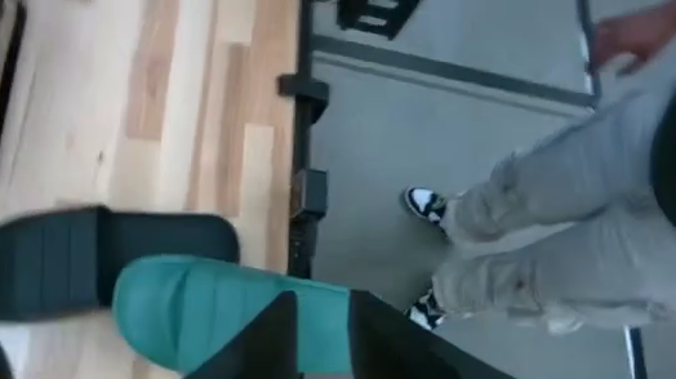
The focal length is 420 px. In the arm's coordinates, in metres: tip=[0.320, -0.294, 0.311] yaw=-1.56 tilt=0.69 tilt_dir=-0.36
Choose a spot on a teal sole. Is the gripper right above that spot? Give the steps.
Teal sole: at (210, 313)
Going straight down, the gripper lands at: (207, 344)
Error right in the image: about -0.005 m
Error up in the image: about 0.023 m
Image right, in the arm's axes = (cos(yaw), sin(yaw)) = (cos(-1.56), sin(-1.56)) = (0.011, -1.000)
Image up, in the arm's axes = (-sin(yaw), cos(yaw)) = (1.000, 0.011)
Move = error right * image right + error up * image up = -0.005 * (0.011, -1.000) + 0.023 * (1.000, 0.011) = (0.023, 0.005) m
Goal = tip + move = (0.320, -0.294) + (0.023, 0.005) = (0.343, -0.289) m
Length of the move = sqrt(0.023^2 + 0.005^2) = 0.024 m
Lined up (within 0.02 m)? 0.024 >= 0.02, so no
